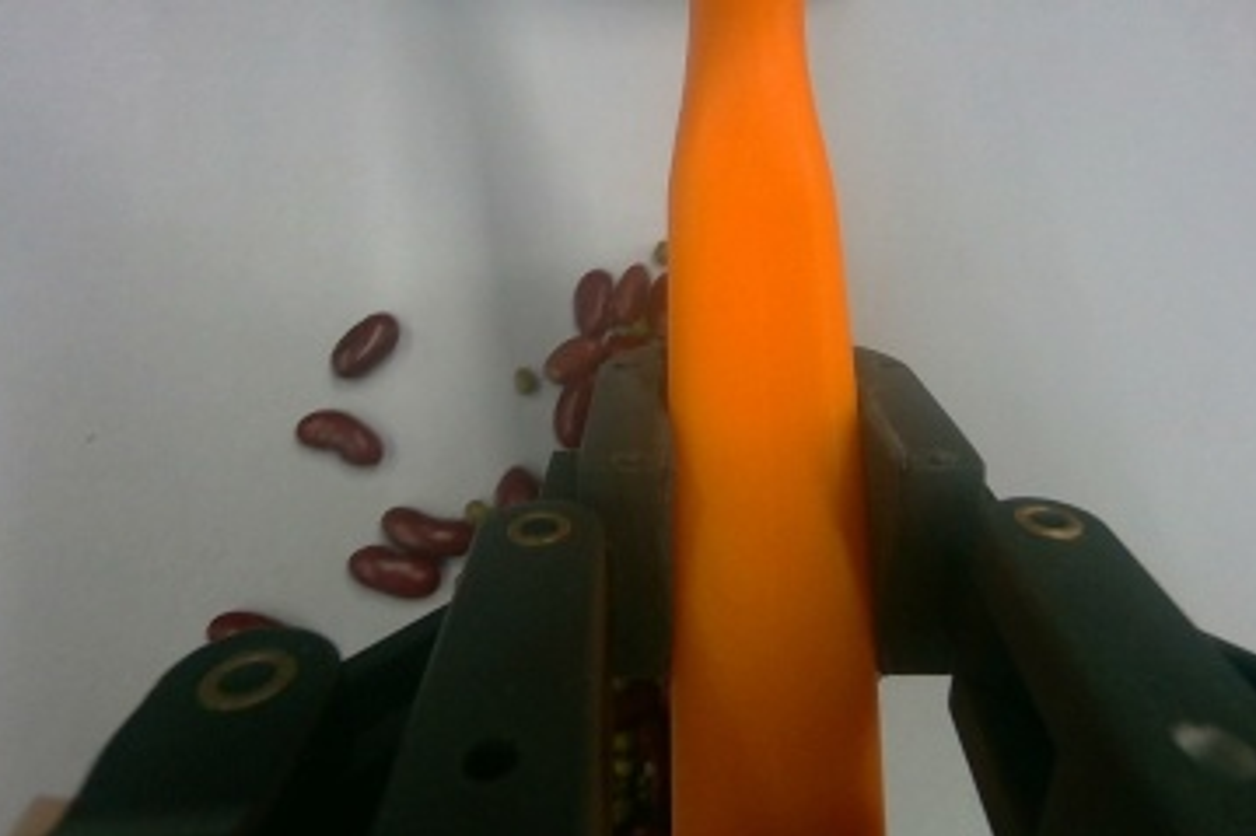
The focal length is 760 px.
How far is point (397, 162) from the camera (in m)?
0.16
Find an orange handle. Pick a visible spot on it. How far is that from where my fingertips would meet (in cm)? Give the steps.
Where the fingertips would meet: pixel (751, 463), depth ≈ 11.2 cm
Orange handle: pixel (771, 627), depth ≈ 7.5 cm
Ahead = object depth - fingertip depth = 7.5 - 11.2 = -3.7 cm
Right of the fingertips ≈ -0.1 cm
Down from the fingertips ≈ 1.4 cm
Distance = √(ahead² + right² + down²) = √((-3.7)² + (-0.1)² + 1.4²) = 4.0 cm
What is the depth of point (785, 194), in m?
0.08
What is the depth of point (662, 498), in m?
0.07
